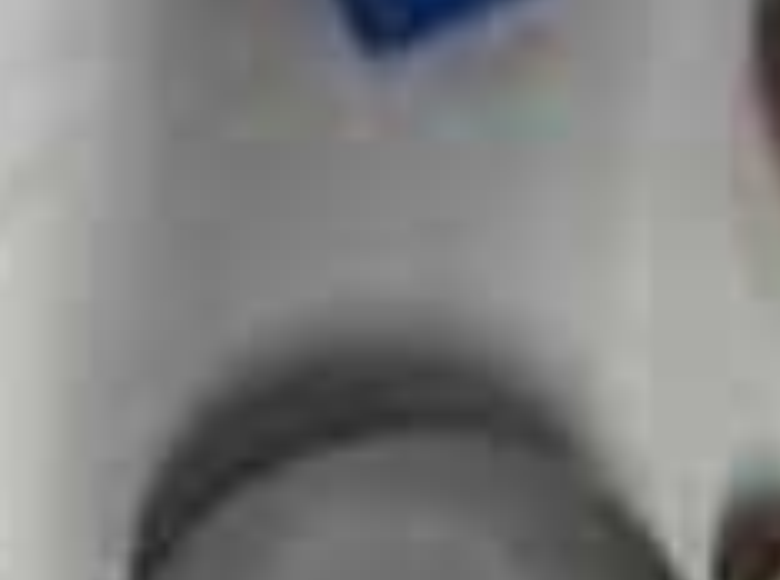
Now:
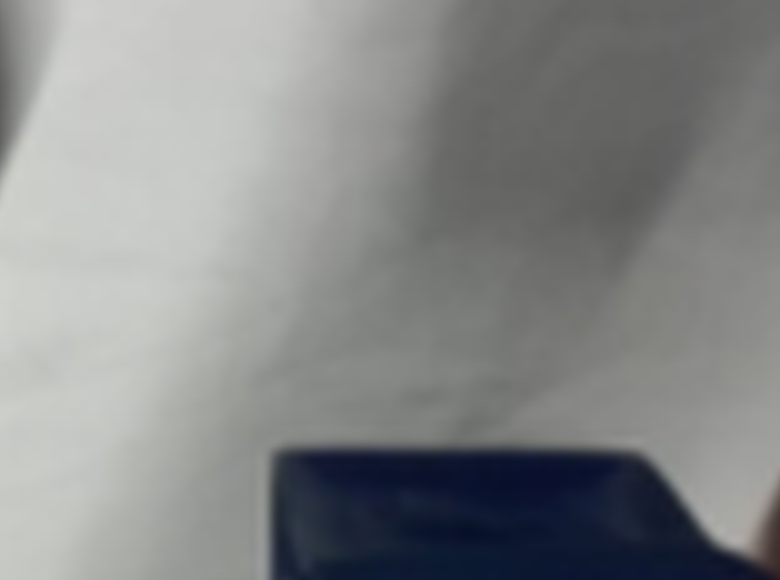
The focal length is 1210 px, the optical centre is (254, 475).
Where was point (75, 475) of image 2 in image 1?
[104, 269]
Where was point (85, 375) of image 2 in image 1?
[75, 171]
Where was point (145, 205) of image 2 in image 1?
out of view
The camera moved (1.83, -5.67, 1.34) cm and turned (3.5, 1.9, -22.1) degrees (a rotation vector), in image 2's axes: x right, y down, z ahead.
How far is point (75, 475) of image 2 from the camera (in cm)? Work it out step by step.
Match in image 1: (104, 269)
Lens distortion: small
Corrected for the turn = (104, 269) rotated by (-3.5, -1.9, 22.1) degrees = (140, 294)
Disparity in y = 294 − 475 = -181 px
Pixels from centre = 294 − 475 = -181 px
Depth = (focal length × move down − pixels from centre × move ahead) / disparity = (1210 × (-5.67) − (-181) × 1.34) / (-181) = (-6860.7 − (-242.54)) / (-181) = -6618.16 / (-181) = 36.6 cm
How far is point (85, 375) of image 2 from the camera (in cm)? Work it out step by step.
Match in image 1: (75, 171)
Lens distortion: small
Corrected for the turn = (75, 171) rotated by (-3.5, -1.9, 22.1) degrees = (150, 194)
Disparity in y = 194 − 375 = -181 px
Pixels from centre = 194 − 475 = -281 px
Depth = (focal length × move down − pixels from centre × move ahead) / disparity = (1210 × (-5.67) − (-281) × 1.34) / (-181) = (-6860.7 − (-376.54)) / (-181) = -6484.16 / (-181) = 35.8 cm
